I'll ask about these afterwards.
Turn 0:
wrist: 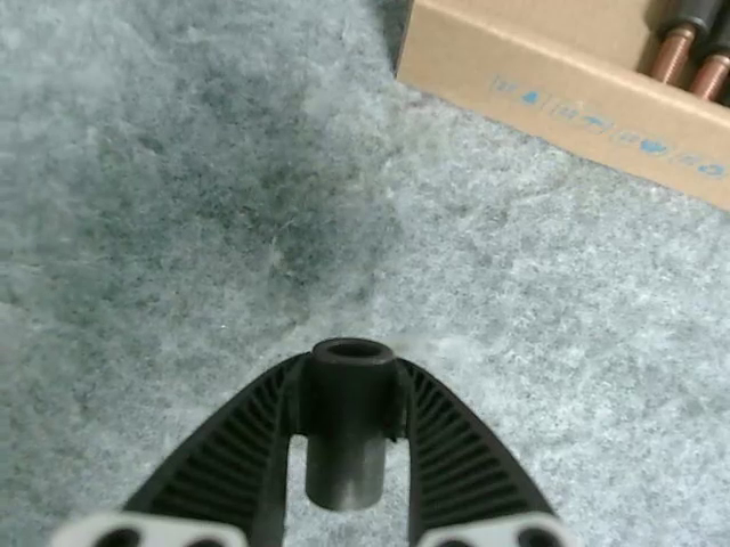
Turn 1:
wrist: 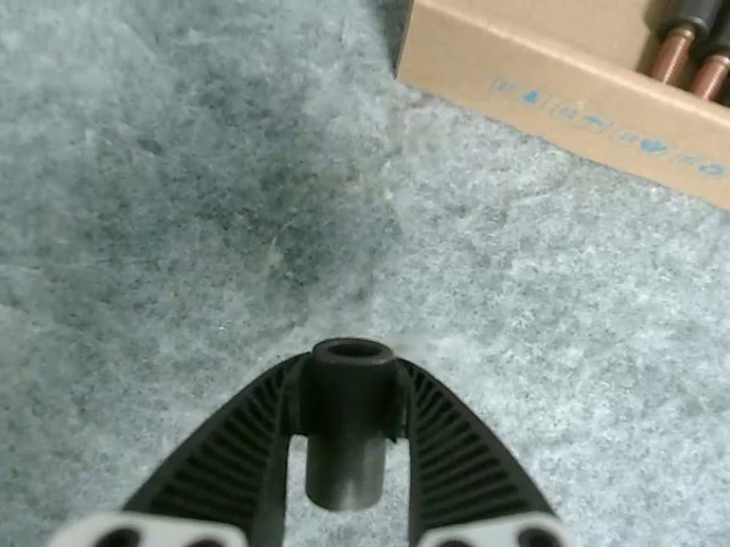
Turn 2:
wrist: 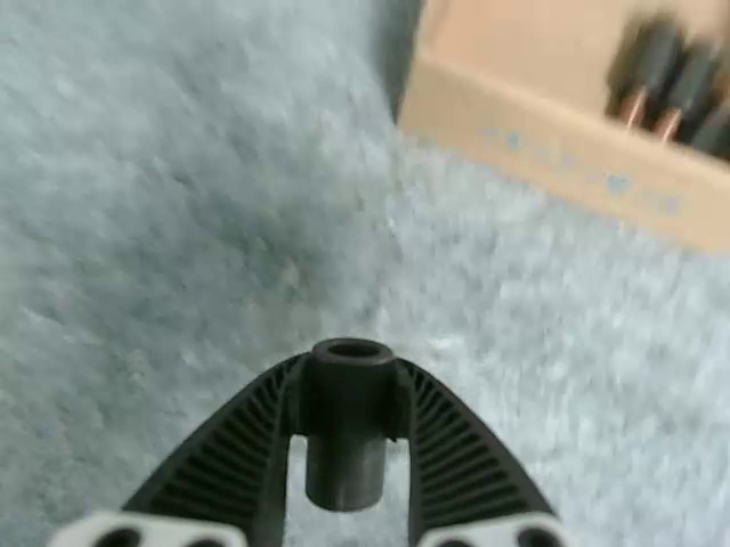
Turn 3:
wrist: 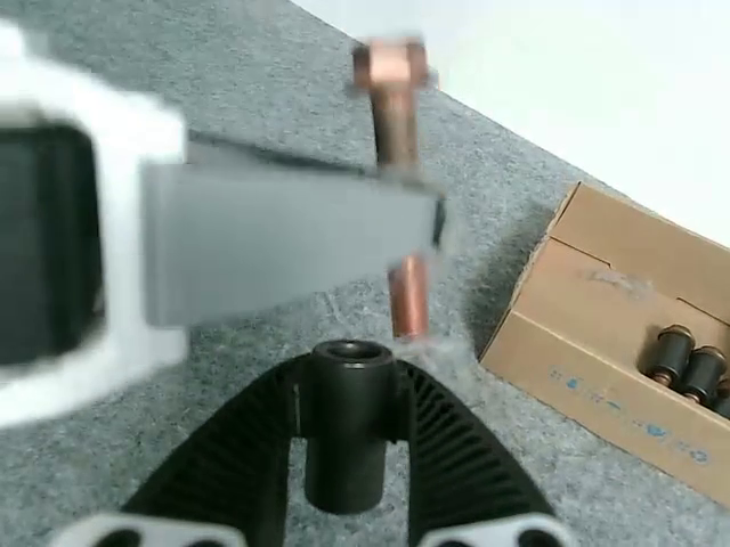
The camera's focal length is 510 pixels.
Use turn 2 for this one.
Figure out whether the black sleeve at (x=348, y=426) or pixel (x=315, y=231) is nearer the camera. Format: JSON {"estimate": "black sleeve at (x=348, y=426)"}
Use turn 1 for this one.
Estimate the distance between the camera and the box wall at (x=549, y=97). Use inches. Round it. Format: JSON {"estimate_in": 7}
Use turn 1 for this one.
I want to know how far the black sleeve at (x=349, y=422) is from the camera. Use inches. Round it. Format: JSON {"estimate_in": 5}
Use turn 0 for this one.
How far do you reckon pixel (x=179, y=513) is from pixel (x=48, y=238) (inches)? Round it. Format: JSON {"estimate_in": 5}
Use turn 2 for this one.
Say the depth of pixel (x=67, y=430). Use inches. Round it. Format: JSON {"estimate_in": 7}
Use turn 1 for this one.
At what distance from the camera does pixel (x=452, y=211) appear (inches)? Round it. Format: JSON {"estimate_in": 7}
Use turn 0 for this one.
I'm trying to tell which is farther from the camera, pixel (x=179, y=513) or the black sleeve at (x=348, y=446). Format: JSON {"estimate": "black sleeve at (x=348, y=446)"}
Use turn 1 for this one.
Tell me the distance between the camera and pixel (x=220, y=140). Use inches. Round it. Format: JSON {"estimate_in": 7}
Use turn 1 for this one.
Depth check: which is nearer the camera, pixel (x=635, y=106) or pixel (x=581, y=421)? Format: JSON {"estimate": "pixel (x=635, y=106)"}
